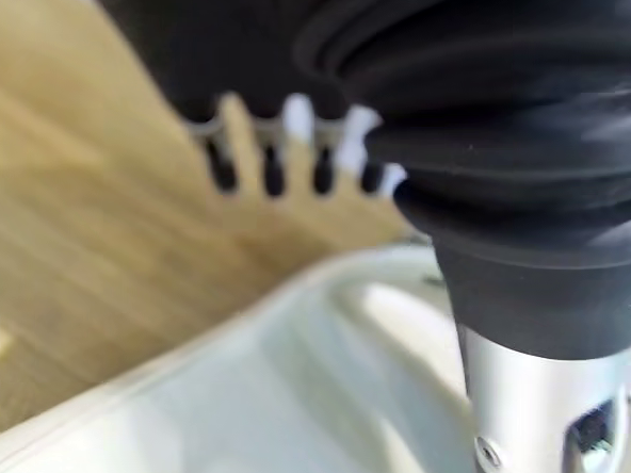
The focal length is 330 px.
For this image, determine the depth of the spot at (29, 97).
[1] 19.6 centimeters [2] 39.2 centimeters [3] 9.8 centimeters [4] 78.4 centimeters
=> 1
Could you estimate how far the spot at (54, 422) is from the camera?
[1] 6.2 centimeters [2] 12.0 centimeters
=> 2
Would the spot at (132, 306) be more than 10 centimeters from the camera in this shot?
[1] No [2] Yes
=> 2
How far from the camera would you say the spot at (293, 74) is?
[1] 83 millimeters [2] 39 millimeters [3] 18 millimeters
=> 1
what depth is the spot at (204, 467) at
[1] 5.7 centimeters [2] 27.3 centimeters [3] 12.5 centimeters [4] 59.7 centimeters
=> 3
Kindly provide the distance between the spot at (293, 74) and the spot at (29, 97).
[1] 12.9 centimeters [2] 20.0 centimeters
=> 2
